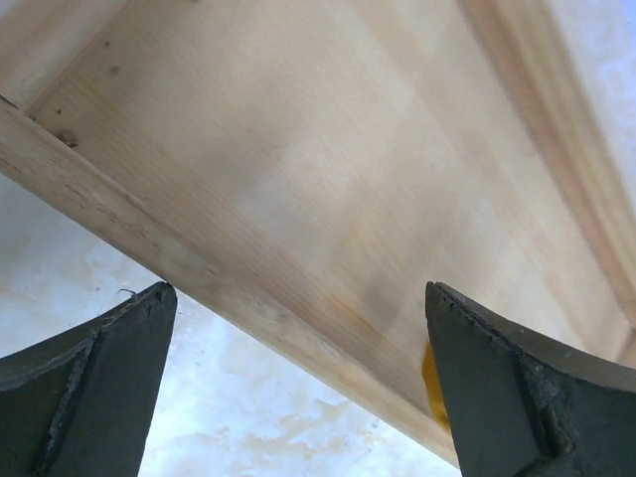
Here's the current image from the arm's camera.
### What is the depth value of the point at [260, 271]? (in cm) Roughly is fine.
22cm, roughly.

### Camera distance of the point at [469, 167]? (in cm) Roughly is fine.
I'd estimate 29cm.

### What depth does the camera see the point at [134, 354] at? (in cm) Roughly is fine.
It's 11cm away.

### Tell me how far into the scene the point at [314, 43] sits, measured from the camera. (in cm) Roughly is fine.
The depth is 22cm.

